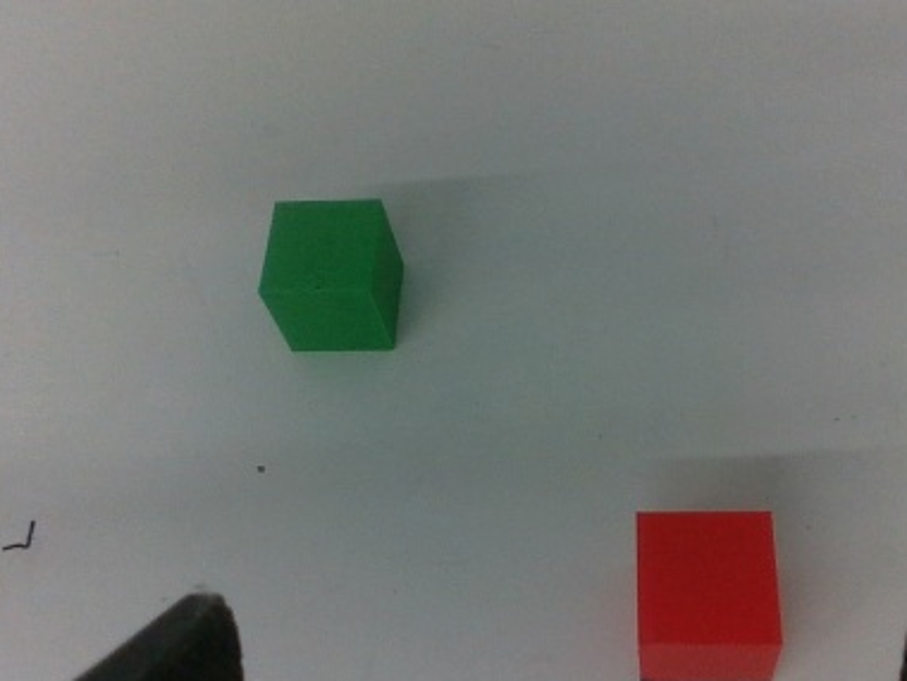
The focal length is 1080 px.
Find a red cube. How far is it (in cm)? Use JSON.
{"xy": [710, 593], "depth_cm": 37.3}
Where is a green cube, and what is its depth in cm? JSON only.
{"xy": [330, 275], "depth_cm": 45.8}
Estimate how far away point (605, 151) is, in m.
0.541
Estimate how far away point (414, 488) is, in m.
0.461
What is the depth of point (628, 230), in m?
0.515
